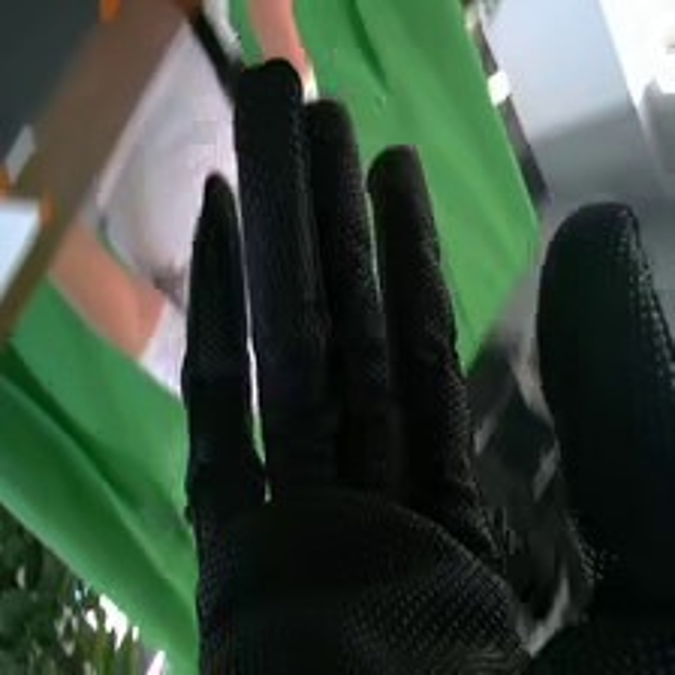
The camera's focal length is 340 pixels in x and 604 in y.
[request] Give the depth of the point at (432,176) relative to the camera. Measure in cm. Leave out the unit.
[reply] 154
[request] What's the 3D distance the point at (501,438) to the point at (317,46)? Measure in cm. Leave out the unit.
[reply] 301
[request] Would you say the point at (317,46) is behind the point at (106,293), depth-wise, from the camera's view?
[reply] Yes.
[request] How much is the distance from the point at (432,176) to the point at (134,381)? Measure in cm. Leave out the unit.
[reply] 131
